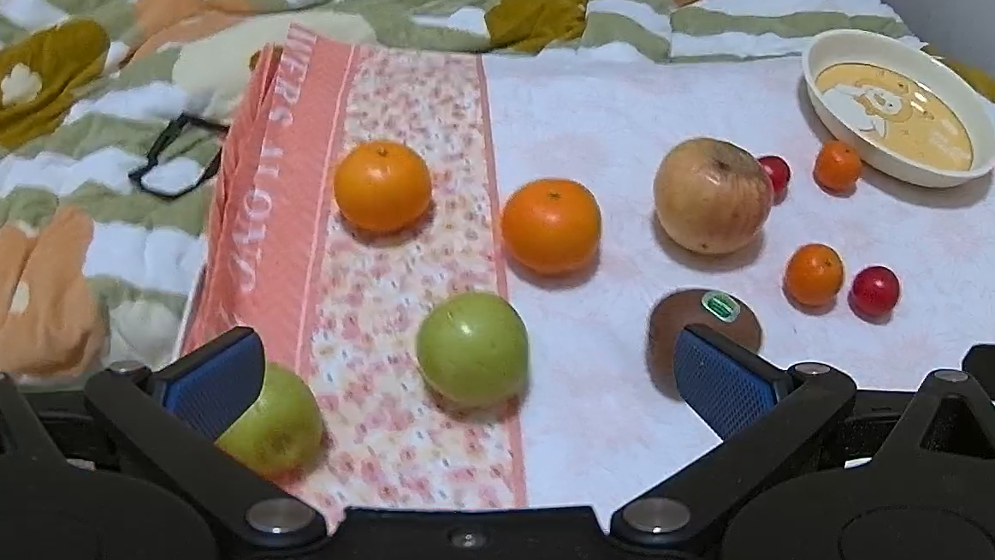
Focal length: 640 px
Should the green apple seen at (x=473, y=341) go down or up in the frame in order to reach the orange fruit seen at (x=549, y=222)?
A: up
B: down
A
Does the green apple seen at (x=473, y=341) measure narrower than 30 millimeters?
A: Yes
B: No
B
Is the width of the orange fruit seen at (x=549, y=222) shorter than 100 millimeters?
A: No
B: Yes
B
